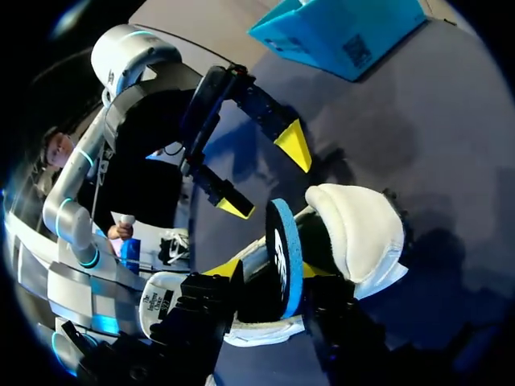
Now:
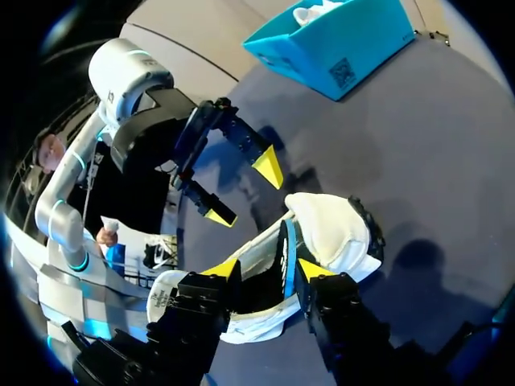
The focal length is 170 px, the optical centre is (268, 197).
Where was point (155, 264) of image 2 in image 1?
[170, 258]
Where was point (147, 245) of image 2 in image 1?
[162, 239]
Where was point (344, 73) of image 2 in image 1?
[358, 51]
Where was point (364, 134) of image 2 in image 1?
[389, 113]
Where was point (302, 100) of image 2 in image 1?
[317, 82]
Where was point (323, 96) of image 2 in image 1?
[340, 76]
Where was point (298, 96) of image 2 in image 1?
[312, 77]
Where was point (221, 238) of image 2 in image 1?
[236, 231]
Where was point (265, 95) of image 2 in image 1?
[277, 80]
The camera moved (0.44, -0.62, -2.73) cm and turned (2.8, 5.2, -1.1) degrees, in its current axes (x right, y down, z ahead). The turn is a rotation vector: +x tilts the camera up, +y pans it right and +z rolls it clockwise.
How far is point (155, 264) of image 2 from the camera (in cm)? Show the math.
Same point in image 1: (170, 258)
Lens distortion: too large to triangulate
Estimated depth ≈ 179.9 cm
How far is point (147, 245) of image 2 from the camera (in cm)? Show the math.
Same point in image 1: (162, 239)
Lens distortion: too large to triangulate
Estimated depth ≈ 200.8 cm
